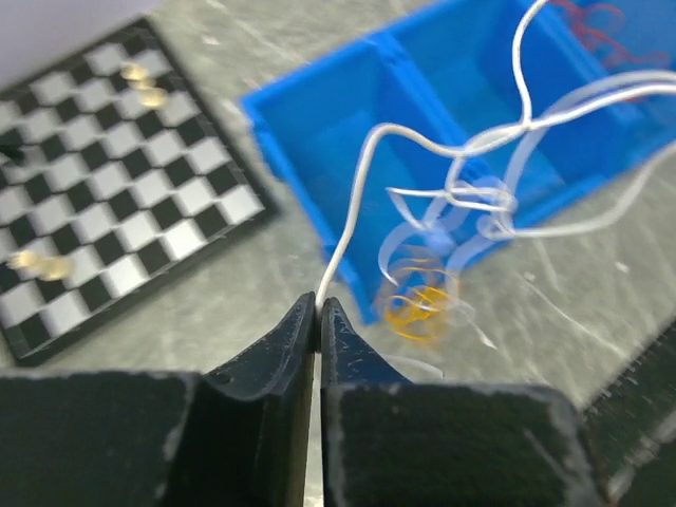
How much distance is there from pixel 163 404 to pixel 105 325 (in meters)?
0.484

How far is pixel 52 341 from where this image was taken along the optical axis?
1.395ft

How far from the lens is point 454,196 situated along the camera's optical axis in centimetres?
41.8

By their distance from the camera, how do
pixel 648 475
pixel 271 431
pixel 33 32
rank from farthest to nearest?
pixel 33 32, pixel 648 475, pixel 271 431

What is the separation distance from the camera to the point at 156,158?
0.469 meters

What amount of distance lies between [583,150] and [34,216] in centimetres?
60.0

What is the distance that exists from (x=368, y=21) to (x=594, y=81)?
28.7 centimetres

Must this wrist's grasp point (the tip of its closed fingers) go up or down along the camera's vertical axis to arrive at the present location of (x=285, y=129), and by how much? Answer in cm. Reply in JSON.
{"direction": "up", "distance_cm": 15.5}

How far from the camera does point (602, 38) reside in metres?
0.488

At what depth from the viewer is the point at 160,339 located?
0.445 metres

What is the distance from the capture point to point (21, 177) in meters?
0.464

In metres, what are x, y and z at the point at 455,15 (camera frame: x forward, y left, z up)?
(0.426, -0.124, 0.251)

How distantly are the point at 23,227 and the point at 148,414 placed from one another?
0.535 m

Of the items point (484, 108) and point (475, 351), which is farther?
point (484, 108)

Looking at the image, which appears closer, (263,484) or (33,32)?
(263,484)

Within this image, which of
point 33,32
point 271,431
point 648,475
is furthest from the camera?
point 33,32

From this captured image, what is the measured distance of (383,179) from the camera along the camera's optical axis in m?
0.482

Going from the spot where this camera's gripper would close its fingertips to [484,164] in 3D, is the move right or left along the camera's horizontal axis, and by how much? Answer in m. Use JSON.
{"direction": "right", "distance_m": 0.139}

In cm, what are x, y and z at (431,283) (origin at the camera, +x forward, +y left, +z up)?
(44.0, -10.1, -2.9)

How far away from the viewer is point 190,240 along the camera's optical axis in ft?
1.472

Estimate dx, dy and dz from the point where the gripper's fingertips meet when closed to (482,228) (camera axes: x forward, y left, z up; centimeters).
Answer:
(28.3, -15.8, 4.6)

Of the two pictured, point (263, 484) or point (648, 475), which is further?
point (648, 475)

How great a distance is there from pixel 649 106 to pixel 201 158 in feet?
1.771

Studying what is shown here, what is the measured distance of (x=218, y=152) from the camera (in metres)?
0.471

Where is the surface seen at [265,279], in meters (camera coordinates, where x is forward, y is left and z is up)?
(0.460, 0.079, -0.026)

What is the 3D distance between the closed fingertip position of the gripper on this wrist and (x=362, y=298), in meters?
0.216

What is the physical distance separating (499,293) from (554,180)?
0.153m
